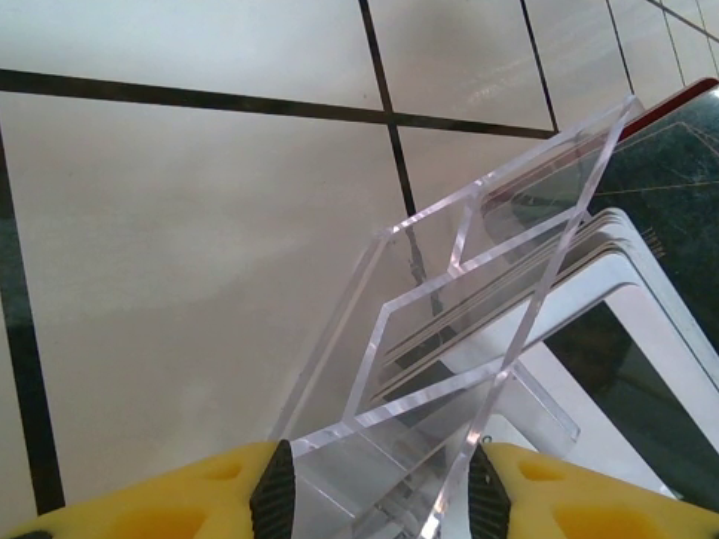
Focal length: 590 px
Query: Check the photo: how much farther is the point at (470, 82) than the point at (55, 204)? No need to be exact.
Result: Something like 10 centimetres.
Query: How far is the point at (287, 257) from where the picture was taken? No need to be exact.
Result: Its depth is about 13 centimetres.
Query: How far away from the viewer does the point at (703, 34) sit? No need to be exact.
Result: The point at (703, 34) sits about 45 centimetres away.
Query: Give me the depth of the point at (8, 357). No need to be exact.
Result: Depth: 9 centimetres.
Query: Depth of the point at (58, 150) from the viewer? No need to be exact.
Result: Approximately 10 centimetres.
